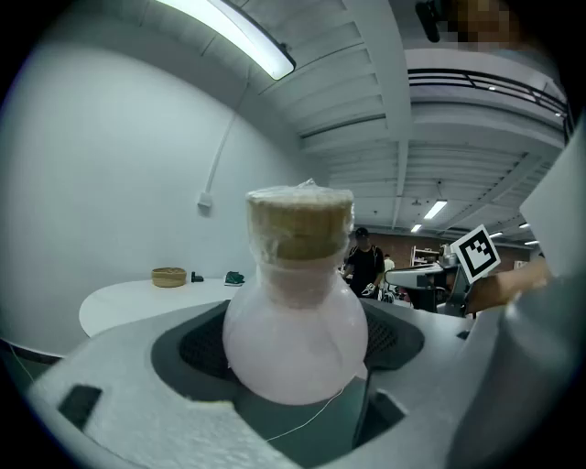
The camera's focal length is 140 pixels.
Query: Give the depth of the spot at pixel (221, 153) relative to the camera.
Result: about 95.9 centimeters
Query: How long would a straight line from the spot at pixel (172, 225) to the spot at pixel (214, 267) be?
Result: about 45.4 centimeters
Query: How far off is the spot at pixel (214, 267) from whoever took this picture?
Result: about 102.5 centimeters
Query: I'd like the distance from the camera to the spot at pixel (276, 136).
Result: about 140.4 centimeters
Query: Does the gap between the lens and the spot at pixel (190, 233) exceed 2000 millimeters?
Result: no
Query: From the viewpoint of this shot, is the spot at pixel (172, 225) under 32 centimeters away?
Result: no
